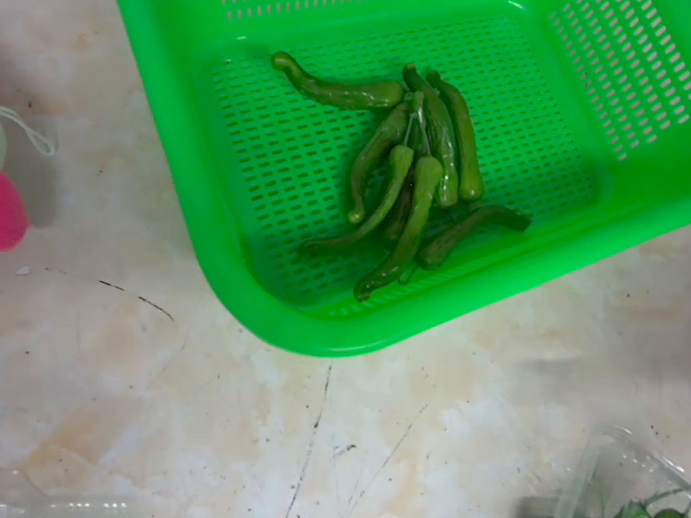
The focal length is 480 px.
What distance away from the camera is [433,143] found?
0.343 m

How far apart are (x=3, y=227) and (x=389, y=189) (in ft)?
0.716

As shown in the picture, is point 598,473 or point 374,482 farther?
point 598,473

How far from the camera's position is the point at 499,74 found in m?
0.415

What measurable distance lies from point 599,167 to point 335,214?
237 mm

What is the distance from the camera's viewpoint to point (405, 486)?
0.978 feet

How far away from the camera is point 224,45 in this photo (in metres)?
0.349

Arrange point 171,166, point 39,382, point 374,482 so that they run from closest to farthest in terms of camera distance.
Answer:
1. point 171,166
2. point 39,382
3. point 374,482

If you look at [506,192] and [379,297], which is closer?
[379,297]

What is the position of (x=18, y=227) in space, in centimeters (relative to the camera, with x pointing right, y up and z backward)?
(-16.9, 1.5, -24.7)

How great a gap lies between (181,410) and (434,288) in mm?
160

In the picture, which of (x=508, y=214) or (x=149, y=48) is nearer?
(x=149, y=48)

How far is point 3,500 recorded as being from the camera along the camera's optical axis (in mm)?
241

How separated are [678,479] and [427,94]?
0.317 meters

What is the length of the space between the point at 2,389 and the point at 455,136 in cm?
32.2

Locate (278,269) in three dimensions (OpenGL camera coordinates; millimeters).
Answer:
(-44, -7, -314)

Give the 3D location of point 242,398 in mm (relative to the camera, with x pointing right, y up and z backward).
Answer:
(-62, -79, -287)

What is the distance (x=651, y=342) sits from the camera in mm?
381

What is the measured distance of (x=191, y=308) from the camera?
0.295 metres

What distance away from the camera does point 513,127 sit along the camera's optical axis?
1.320 ft

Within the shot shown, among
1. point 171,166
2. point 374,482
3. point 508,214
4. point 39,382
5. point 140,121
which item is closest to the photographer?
point 171,166

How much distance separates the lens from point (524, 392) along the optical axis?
339 mm

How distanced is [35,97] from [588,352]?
415mm
